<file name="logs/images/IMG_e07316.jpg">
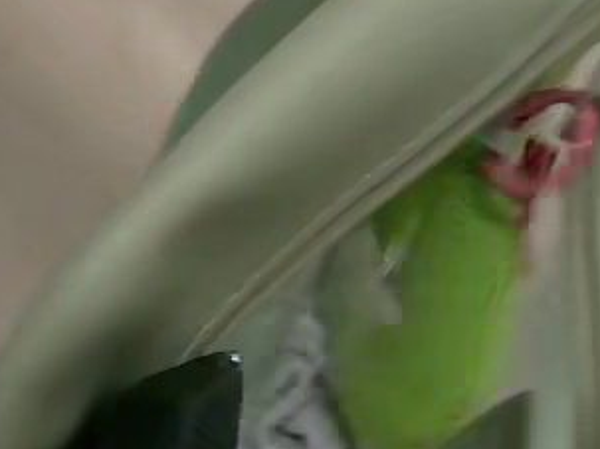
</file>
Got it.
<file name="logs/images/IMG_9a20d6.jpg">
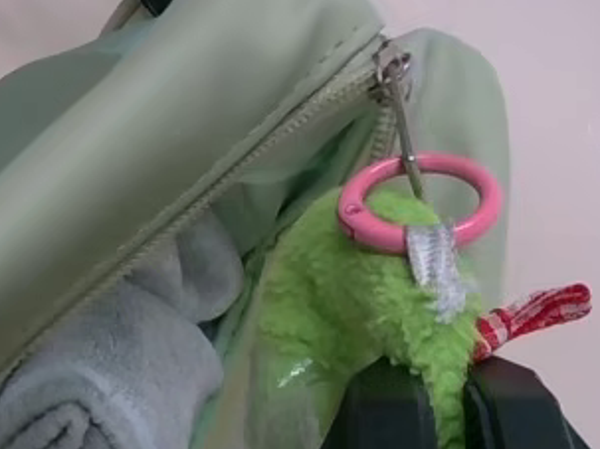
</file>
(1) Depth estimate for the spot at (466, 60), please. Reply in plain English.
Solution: The spot at (466, 60) appears at a camera distance of 159mm.
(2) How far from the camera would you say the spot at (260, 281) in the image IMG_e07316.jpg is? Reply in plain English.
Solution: The spot at (260, 281) in the image IMG_e07316.jpg has a depth from the camera of 95mm.
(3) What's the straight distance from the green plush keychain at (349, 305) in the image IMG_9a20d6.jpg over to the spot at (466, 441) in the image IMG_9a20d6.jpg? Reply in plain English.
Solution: In the real scene, the green plush keychain at (349, 305) in the image IMG_9a20d6.jpg and the spot at (466, 441) in the image IMG_9a20d6.jpg are separated by 25mm, point to point.
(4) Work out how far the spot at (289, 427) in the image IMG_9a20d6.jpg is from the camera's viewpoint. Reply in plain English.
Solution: In camera coordinates, the spot at (289, 427) in the image IMG_9a20d6.jpg has a depth of 108mm.
